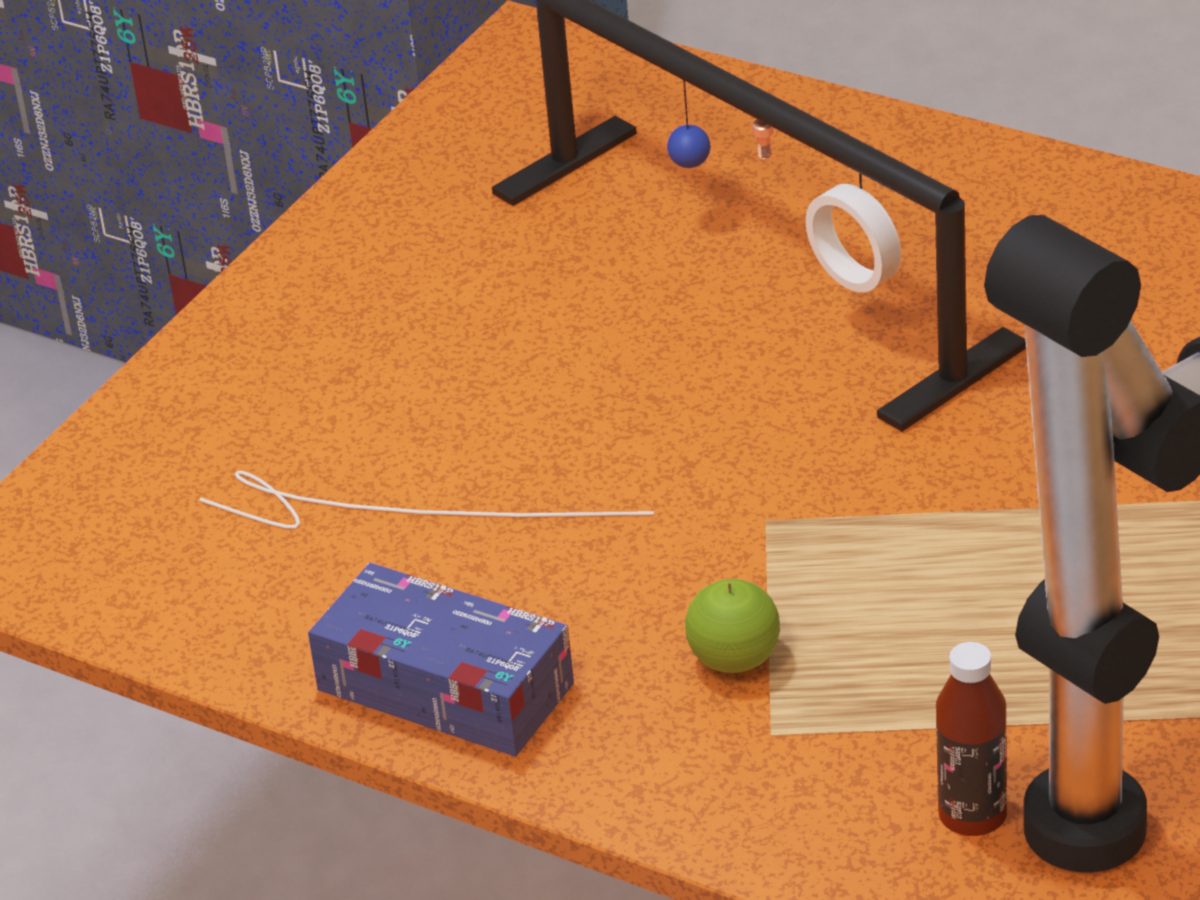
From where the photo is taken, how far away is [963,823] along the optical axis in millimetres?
2783

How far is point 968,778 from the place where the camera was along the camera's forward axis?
9.029ft

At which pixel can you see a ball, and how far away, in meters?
[688,146], 3.332 meters

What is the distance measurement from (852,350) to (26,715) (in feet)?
4.47

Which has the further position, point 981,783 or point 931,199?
point 931,199

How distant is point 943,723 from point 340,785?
1.48 m

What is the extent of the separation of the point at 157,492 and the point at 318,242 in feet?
1.23

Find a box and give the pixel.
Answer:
(442,658)

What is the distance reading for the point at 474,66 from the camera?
367.0 cm

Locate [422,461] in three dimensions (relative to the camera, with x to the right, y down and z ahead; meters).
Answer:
(-0.153, 0.010, 3.190)

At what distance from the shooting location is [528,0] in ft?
14.18

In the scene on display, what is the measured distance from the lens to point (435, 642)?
2.91 metres

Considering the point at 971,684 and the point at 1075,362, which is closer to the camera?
the point at 1075,362

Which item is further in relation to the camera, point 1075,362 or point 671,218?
point 671,218

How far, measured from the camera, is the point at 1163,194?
3.41 meters

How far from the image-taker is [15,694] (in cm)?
425.9

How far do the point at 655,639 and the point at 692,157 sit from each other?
54.4 cm

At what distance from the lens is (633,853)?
9.194ft

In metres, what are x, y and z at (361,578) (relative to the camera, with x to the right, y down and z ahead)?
(-0.192, 0.104, 2.977)
